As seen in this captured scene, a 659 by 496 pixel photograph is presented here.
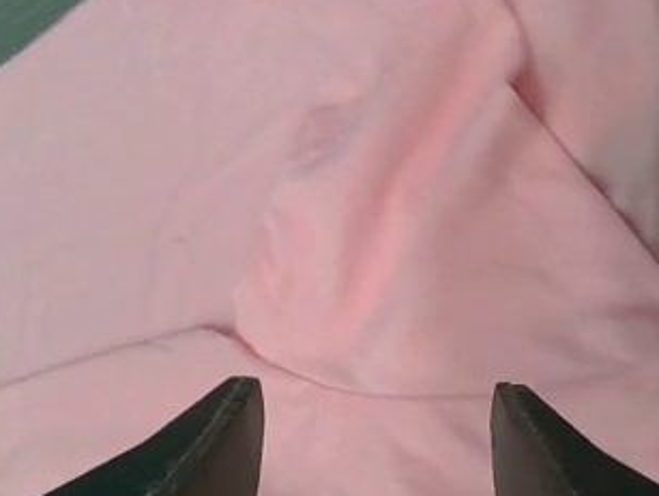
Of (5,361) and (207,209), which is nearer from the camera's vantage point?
(207,209)

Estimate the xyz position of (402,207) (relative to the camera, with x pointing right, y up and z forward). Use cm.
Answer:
(2.9, 1.6, 32.8)

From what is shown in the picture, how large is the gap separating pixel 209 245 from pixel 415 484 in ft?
0.48

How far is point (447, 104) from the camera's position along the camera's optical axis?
0.32 m

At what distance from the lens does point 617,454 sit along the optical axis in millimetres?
273

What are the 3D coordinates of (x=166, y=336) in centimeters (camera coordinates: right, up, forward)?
(-7.8, -4.3, 40.9)

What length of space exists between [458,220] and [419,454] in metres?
0.09

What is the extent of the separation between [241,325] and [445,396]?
0.11 meters

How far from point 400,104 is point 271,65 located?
0.230ft

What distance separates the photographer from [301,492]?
0.36m

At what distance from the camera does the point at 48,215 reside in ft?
1.53

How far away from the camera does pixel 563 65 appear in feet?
0.94

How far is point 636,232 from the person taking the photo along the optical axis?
271 millimetres

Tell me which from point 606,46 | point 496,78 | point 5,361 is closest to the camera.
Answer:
point 606,46

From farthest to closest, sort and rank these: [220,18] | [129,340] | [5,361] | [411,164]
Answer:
[5,361]
[129,340]
[220,18]
[411,164]

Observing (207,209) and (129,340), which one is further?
(129,340)

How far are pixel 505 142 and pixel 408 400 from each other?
10.5 centimetres

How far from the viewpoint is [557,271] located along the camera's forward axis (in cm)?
28.7

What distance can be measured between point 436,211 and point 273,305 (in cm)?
8.9

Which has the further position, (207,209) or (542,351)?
(207,209)

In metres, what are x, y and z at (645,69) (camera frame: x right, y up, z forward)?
(0.103, 0.058, 0.270)

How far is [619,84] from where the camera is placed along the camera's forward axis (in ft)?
0.90

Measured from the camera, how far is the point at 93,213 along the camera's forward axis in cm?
44.3
